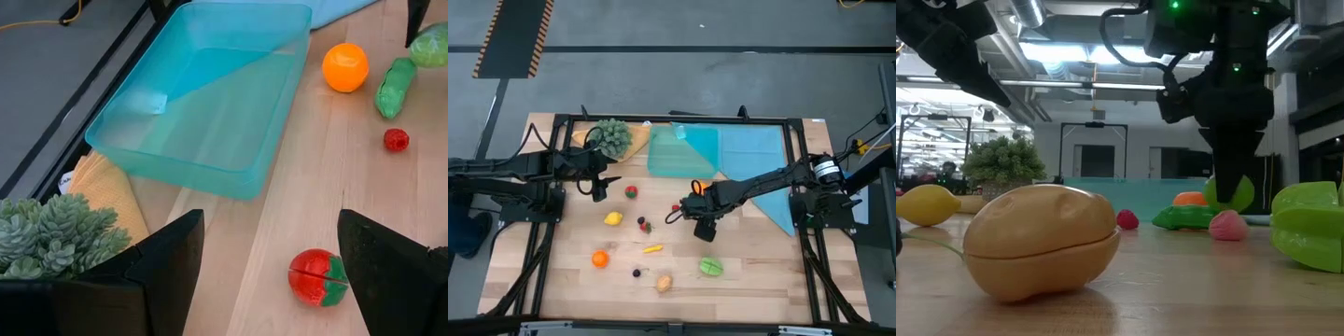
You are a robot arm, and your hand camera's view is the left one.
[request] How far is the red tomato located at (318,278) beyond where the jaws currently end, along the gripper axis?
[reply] 8.8 cm
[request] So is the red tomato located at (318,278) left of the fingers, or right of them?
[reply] right
